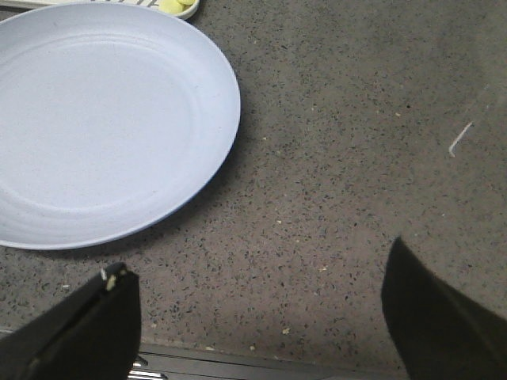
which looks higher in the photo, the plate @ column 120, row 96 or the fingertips the plate @ column 120, row 96
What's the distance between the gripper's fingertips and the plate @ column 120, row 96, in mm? 253 mm
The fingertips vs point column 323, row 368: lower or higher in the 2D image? higher
